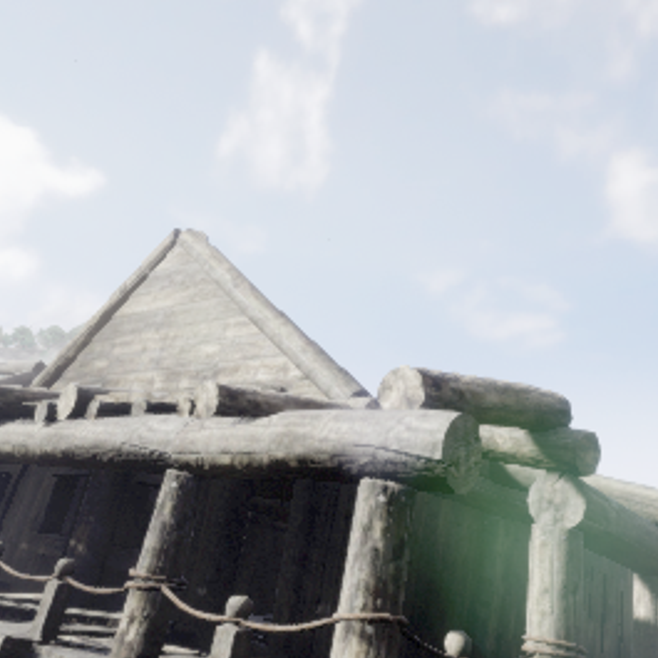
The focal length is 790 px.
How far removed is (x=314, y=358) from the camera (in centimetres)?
990

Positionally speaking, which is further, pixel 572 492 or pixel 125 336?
pixel 125 336

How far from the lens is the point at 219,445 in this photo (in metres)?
6.76

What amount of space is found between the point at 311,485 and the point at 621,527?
3.25 metres

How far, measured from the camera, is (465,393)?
639 centimetres

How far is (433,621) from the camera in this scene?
29.6 ft

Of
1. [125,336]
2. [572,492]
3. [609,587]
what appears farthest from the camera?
[125,336]

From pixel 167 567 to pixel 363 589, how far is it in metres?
2.26

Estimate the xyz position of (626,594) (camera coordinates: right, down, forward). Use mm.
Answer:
(4804, 4389, 12988)

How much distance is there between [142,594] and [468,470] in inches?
121

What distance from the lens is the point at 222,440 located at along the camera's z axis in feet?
22.2

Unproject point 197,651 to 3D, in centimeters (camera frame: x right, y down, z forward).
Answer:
(-149, 368, 866)

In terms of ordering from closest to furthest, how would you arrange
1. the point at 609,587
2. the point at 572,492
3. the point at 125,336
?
1. the point at 572,492
2. the point at 609,587
3. the point at 125,336

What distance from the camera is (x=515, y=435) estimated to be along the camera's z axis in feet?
25.4

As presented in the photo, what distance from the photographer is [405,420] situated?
18.8ft

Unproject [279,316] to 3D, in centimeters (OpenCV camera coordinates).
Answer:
(-69, -10, 1074)

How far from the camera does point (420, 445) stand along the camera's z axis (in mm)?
5456

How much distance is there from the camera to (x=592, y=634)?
38.5ft

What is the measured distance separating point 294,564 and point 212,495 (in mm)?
1912

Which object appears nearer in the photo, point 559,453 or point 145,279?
point 559,453

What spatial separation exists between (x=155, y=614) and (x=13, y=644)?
1568 millimetres

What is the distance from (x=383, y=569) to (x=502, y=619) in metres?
5.46
